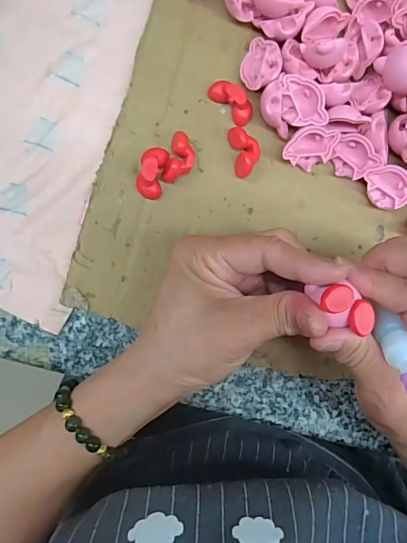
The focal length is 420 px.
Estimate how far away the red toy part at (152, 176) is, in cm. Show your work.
Edge pixels: (157, 147), (146, 198)
Real span ≈ 3.3 cm
Span in pixels = √((157 - 146)² + (198 - 147)²) = 52 px
Depth = focal length · real span / span in pixels = 420 · 3.3 / 52 = 26.7 cm
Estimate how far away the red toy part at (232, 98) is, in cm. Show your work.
Edge pixels: (214, 82), (251, 119)
Real span ≈ 3.3 cm
Span in pixels = √((251 - 214)² + (119 - 82)²) = 52 px
Depth = focal length · real span / span in pixels = 420 · 3.3 / 52 = 26.7 cm
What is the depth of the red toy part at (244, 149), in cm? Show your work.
Edge pixels: (235, 126), (247, 177)
Real span ≈ 3.4 cm
Span in pixels = √((247 - 235)² + (177 - 126)²) = 52 px
Depth = focal length · real span / span in pixels = 420 · 3.4 / 52 = 27.5 cm
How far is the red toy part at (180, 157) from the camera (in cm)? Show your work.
Edge pixels: (184, 132), (169, 183)
Real span ≈ 3.3 cm
Span in pixels = √((184 - 169)² + (183 - 132)²) = 53 px
Depth = focal length · real span / span in pixels = 420 · 3.3 / 53 = 26.2 cm
